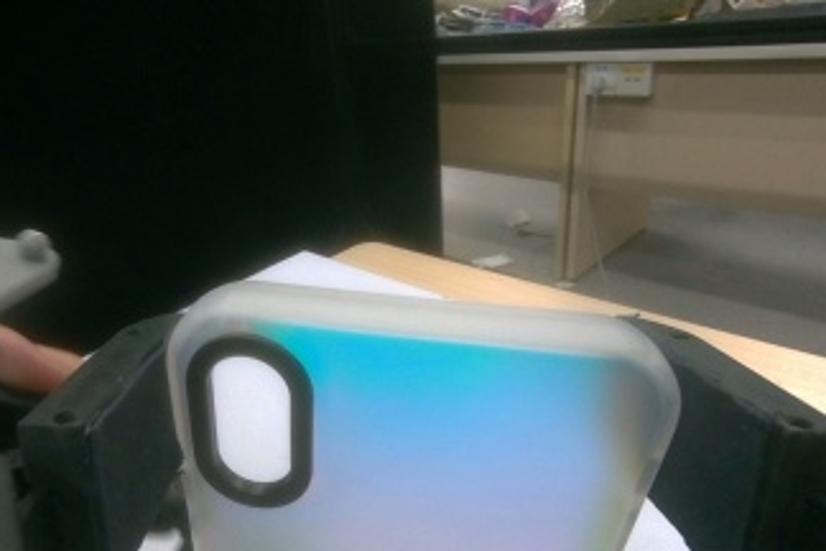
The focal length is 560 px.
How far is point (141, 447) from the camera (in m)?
0.081
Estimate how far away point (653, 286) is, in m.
1.731
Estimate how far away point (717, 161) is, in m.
1.399
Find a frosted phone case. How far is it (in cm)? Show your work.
Position in the image: (427, 440)
Edge pixels: (184, 447), (664, 447)
Span in pixels = 664 - 184 = 480 px
Real span: about 7.0 cm
Distance from the camera = focal length * real span / span in pixels = 560 * 7.0 / 480 = 8.2 cm
